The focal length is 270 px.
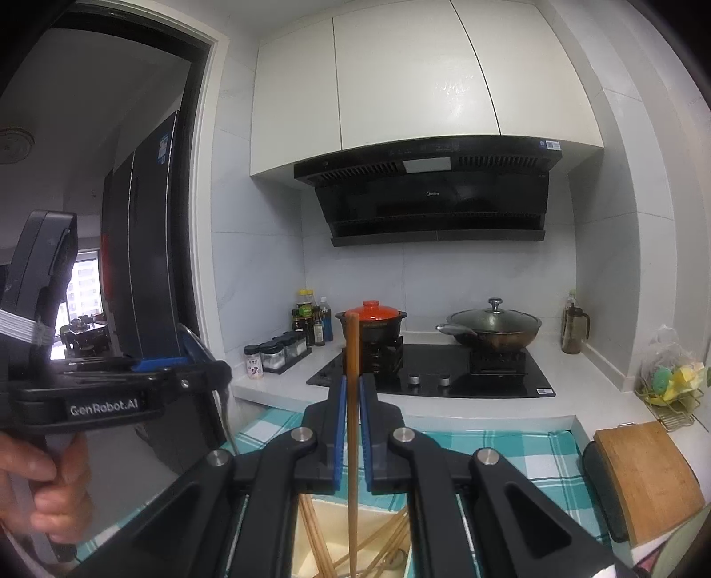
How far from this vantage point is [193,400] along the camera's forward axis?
0.86 meters

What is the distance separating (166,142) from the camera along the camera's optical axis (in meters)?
0.72

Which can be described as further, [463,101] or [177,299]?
[177,299]

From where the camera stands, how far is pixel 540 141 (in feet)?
1.78

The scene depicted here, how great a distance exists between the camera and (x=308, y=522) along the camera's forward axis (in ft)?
0.91

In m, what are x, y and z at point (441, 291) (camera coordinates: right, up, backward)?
(0.383, 0.068, -1.105)

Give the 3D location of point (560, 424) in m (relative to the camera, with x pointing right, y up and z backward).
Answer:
(0.514, -0.286, -0.478)

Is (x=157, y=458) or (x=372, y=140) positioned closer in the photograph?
(x=372, y=140)

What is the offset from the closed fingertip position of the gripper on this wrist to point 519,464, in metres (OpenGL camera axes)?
(0.360, -0.298, -0.300)

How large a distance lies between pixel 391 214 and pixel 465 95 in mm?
526

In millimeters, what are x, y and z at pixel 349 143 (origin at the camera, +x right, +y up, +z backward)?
(-6, 517, -750)

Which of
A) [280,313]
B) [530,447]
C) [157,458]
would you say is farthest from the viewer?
[157,458]

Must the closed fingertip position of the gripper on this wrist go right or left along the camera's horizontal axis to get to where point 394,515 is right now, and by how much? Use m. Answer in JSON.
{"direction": "right", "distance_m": 0.055}

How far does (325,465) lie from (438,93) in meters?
0.93

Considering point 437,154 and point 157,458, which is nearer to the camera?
point 437,154

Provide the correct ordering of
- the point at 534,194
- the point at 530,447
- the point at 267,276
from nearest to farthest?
the point at 530,447 < the point at 534,194 < the point at 267,276

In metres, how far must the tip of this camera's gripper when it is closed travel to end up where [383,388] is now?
0.67

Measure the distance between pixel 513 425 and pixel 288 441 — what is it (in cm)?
66.1

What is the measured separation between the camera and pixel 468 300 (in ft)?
3.52

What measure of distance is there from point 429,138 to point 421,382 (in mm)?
729

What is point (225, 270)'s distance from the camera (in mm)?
825

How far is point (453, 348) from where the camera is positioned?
1.02m

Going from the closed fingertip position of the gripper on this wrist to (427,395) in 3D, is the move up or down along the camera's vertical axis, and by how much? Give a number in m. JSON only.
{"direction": "down", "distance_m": 0.204}

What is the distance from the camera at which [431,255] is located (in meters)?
1.09

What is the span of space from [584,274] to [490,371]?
0.59 metres

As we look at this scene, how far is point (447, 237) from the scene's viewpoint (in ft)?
3.25

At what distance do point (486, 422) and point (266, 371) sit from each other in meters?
0.72
